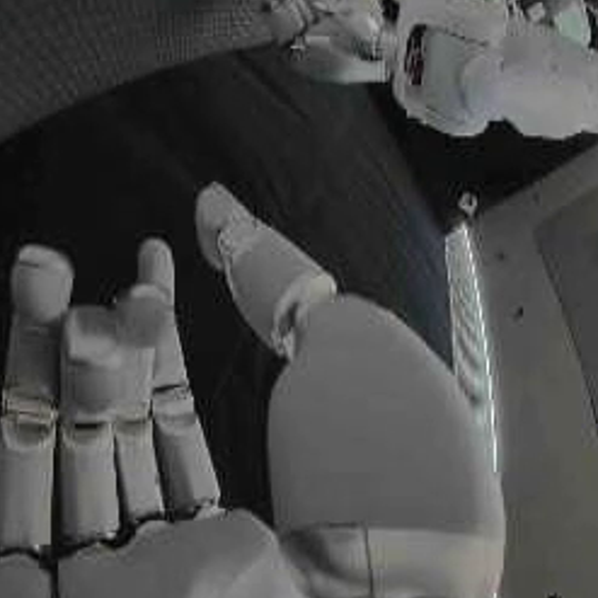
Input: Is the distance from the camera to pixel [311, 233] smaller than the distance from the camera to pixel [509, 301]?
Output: Yes.
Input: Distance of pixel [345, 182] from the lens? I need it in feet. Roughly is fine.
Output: 5 feet.
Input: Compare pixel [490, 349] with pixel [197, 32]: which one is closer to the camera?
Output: Pixel [197, 32].
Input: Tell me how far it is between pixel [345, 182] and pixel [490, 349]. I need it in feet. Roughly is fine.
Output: 5 feet.
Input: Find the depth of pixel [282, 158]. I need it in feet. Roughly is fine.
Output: 4 feet.
